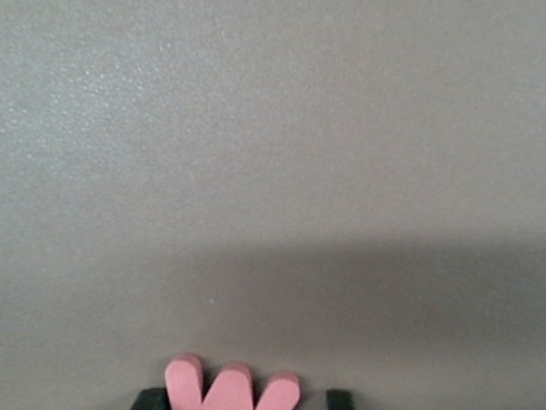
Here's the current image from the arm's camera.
**Question:** I'd like the distance from the camera to the spot at (470, 13). In mm, please. Tell me briefly.
**Answer:** Estimated at 151 millimeters.

**Question:** How far would I have to move to get from the spot at (449, 357) to the spot at (184, 360) in a straight line? In mm, please. Tell me briefly.
**Answer:** It comes to 73 millimeters.

**Question:** quick q: the spot at (181, 207) under 200 millimeters from the cam?
**Answer:** yes

